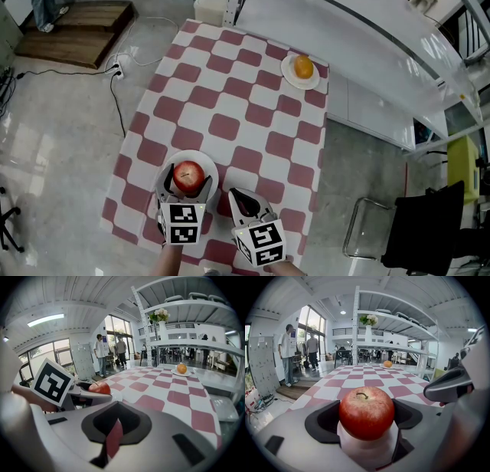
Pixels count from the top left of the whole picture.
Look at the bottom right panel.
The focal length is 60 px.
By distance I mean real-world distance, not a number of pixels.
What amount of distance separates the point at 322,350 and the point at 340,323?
3.335 m

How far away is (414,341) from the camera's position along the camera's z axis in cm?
403.2

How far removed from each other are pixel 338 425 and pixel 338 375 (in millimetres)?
286

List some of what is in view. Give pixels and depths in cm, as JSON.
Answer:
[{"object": "apple", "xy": [366, 412], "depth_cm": 6.4}]

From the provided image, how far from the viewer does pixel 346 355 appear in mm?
3594

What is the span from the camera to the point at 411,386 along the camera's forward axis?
222 millimetres

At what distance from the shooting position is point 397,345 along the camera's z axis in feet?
2.385

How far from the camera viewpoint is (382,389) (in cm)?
21.2

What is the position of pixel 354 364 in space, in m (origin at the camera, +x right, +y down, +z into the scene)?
(-0.166, -0.117, 0.733)

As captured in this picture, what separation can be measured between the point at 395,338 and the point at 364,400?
582.5 centimetres

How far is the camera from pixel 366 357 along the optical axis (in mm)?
4648

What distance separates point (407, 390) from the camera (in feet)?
0.642

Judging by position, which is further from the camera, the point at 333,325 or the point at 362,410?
the point at 333,325

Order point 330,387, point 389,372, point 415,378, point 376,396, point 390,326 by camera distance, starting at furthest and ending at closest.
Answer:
point 390,326, point 389,372, point 415,378, point 330,387, point 376,396

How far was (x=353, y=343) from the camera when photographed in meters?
0.644

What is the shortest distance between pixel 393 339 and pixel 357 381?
5.813m

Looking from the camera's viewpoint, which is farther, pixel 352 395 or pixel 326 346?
pixel 326 346

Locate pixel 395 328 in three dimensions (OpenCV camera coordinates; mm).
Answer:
(593, -963, 995)
